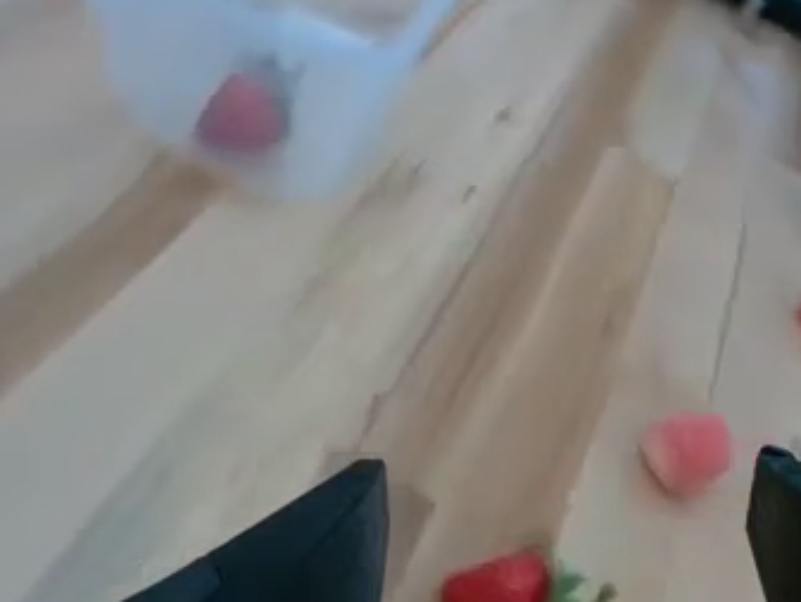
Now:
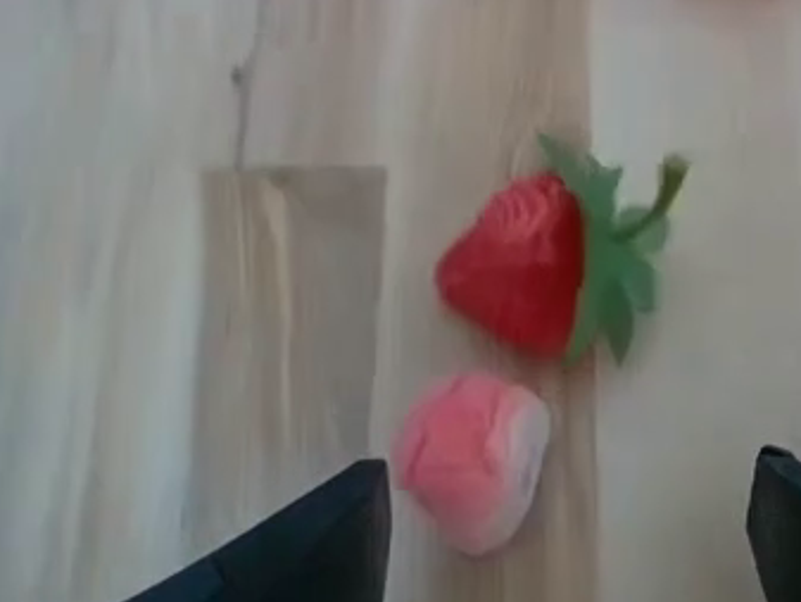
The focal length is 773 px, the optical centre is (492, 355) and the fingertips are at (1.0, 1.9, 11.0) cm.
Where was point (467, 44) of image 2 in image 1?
[508, 455]
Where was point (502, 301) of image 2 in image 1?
out of view
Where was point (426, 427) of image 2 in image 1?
out of view
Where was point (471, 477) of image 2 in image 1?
out of view
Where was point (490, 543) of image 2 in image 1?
out of view
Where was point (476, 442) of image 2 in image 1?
out of view
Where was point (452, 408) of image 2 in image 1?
out of view
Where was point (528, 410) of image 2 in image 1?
out of view
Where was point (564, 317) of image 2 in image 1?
out of view
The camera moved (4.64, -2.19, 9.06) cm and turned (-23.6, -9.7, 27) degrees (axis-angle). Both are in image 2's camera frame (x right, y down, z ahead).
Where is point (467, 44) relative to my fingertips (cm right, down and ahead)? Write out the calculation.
In image 1: (508, 455)
Lens distortion: small
Without the rotation = (508, 455) rotated by (23.6, 9.7, -27) degrees = (609, 88)
Shift in x = 609 - 467 = 142 px
Pixels from centre = 609 - 492 = 117 px
Depth = (focal length * move right - pixels from centre * move ahead) / shift = (773 * 4.64 - 117 * 9.06) / 142 = (3586.72 - 1060.02) / 142 = 2526.7 / 142 = 17.8 cm
Right of the camera = (x - centre x) * depth / focal length = (467 - 492) * 17.8 / 773 = -0.6 cm
Down from the camera = (y - centre y) * depth / focal length = (44 - 355) * 17.8 / 773 = -7.2 cm
Offset = (right, down, depth) - fingertips = (-0.6, -7.2, 17.8) - (1.0, 1.9, 11.0) = (-1.6, -9.1, 6.8) cm
Is that point where the fingertips would close? no
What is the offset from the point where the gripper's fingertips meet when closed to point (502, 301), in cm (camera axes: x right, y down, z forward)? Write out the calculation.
In image 1: out of view, so can't triangulate
Estimated depth: about 13.7 cm
Right of the camera = (x - centre x) * depth / focal length = (502 - 492) * 13.7 / 773 = 0.2 cm
Down from the camera = (y - centre y) * depth / focal length = (301 - 355) * 13.7 / 773 = -1.0 cm
Offset = (right, down, depth) - fingertips = (0.2, -1.0, 13.7) - (1.0, 1.9, 11.0) = (-0.8, -2.9, 2.7) cm
Is that point where the fingertips would close? no
